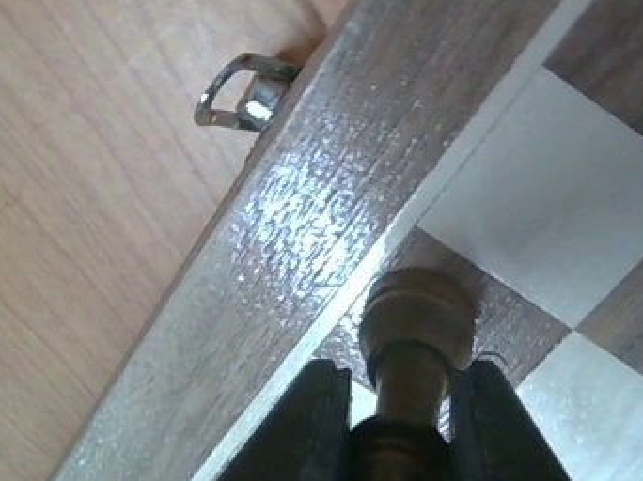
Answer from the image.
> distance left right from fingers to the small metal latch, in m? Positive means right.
-0.022
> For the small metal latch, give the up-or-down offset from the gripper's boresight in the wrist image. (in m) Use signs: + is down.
-0.029
